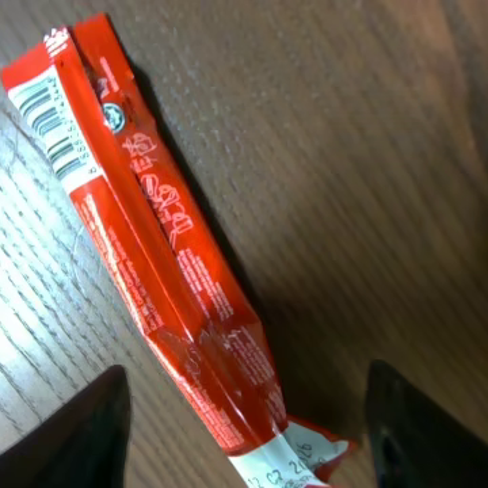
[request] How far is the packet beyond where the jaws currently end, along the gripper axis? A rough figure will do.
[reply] 5 cm.
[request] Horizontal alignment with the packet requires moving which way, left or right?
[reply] Left.
